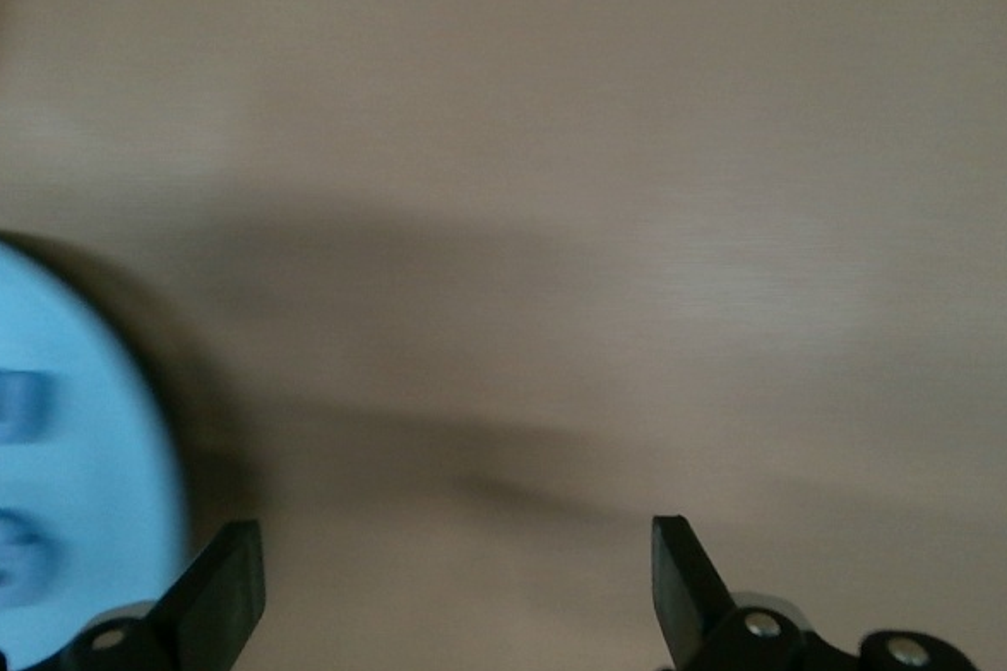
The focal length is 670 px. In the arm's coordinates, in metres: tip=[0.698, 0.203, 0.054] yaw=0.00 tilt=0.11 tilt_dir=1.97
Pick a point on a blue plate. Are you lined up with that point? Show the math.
Blue plate: at (71, 370)
Spot straight below the gripper: (474, 464)
Error right in the image ≈ -0.130 m
Error up in the image ≈ 0.034 m
Image right, in the arm's axes = (cos(yaw), sin(yaw)) = (cos(0.00), sin(0.00)) = (1.000, 0.000)
Image up, in the arm's axes = (-sin(yaw), cos(yaw)) = (0.000, 1.000)
Move = error right × image right + error up × image up = -0.130 × (1.000, 0.000) + 0.034 × (0.000, 1.000) = (-0.130, 0.034) m
Target = tip + move = (0.698, 0.203) + (-0.130, 0.034) = (0.568, 0.237) m
Length of the move = √((-0.130)² + 0.034²) = 0.134 m
Lined up (within 0.02 m)? 0.134 ≥ 0.02, so no
